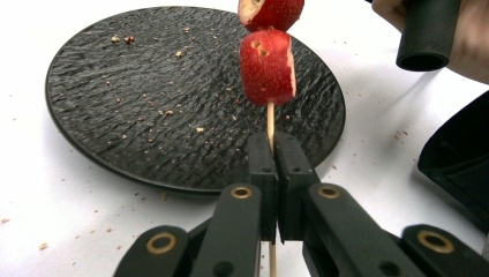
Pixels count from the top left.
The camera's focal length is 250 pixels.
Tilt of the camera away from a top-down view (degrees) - 42°
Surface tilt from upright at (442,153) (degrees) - 39°
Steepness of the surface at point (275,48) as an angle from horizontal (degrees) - 35°
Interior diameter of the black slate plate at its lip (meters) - 0.192 meters
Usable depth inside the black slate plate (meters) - 0.014 meters
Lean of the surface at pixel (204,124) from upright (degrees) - 86°
